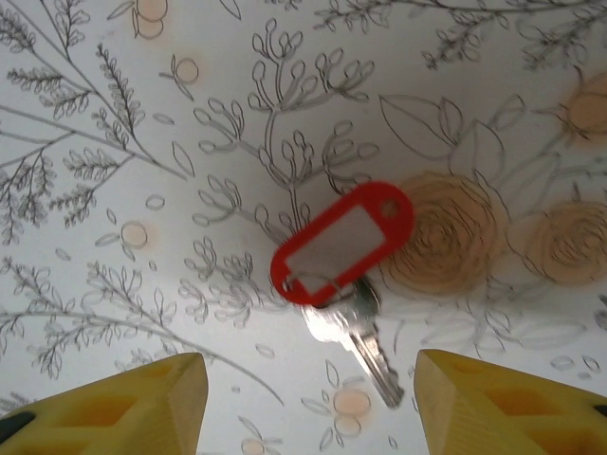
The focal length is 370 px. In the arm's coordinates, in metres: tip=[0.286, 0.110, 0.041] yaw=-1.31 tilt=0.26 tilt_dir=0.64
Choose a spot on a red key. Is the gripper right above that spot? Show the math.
Red key: pixel (340, 245)
Spot straight below the gripper: (318, 316)
Offset right in the image: about 0.008 m
Offset up in the image: about 0.025 m
Image right, in the arm's axes = (cos(yaw), sin(yaw)) = (cos(-1.31), sin(-1.31)) = (0.258, -0.966)
Image up, in the arm's axes = (-sin(yaw), cos(yaw)) = (0.966, 0.258)
Move = offset right * image right + offset up * image up = 0.008 * (0.258, -0.966) + 0.025 * (0.966, 0.258) = (0.026, -0.001) m
Target = tip + move = (0.286, 0.110) + (0.026, -0.001) = (0.312, 0.109) m
Length of the move = sqrt(0.026^2 + (-0.001)^2) = 0.026 m
Lined up (within 0.02 m)? 0.026 >= 0.02, so no
